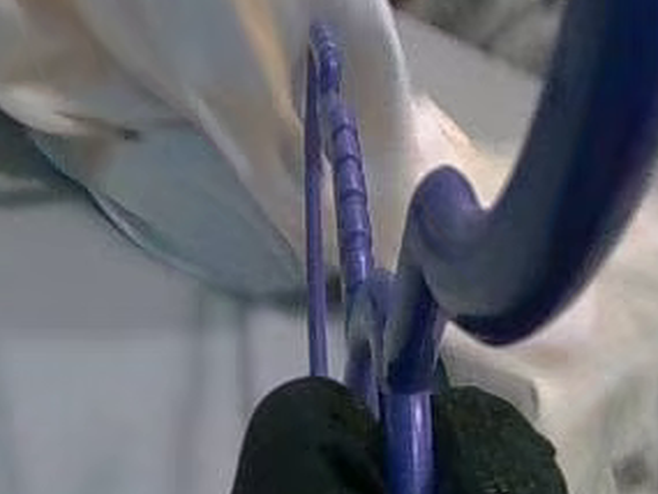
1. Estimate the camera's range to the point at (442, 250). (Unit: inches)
2.5
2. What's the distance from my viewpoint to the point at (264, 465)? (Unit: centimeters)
7.3
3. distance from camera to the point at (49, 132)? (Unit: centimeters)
30.5
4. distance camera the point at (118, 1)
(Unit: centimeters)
25.1
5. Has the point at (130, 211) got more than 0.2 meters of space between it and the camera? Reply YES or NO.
YES
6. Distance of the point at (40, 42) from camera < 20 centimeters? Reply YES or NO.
NO
